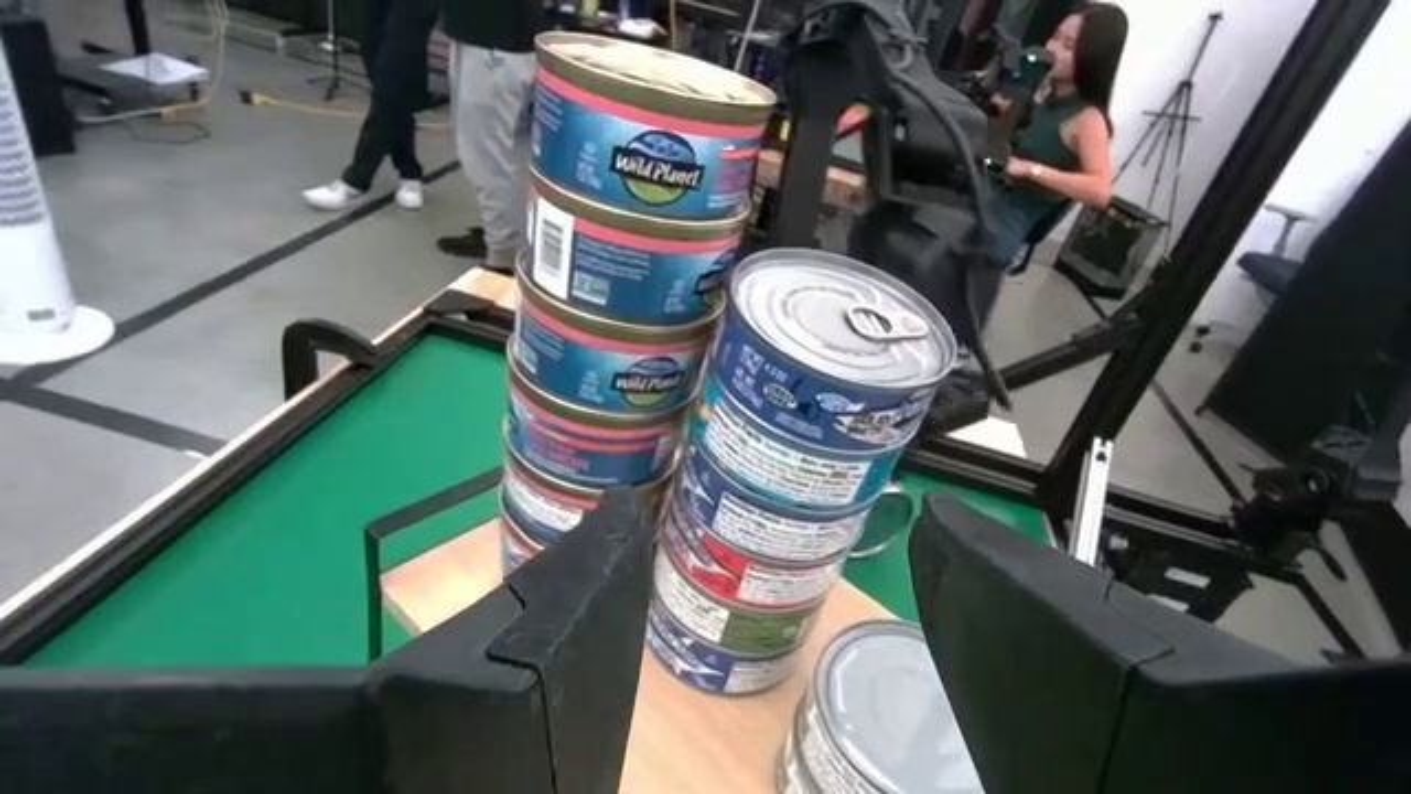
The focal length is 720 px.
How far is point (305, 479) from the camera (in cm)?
58.7
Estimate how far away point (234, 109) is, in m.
3.704
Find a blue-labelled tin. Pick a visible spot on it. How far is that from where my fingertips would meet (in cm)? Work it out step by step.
Where the fingertips would meet: pixel (778, 528), depth ~ 11.0 cm
Blue-labelled tin: pixel (834, 351), depth ~ 24.4 cm
Forward = object depth - fingertip depth = 24.4 - 11.0 = 13.4 cm
Right of the fingertips ~ 3.1 cm
Down from the fingertips ~ -3.7 cm
Distance = sqrt(forward**2 + right**2 + down**2) = sqrt(13.4**2 + 3.1**2 + (-3.7)**2) = 14.2 cm
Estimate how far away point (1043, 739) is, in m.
0.070
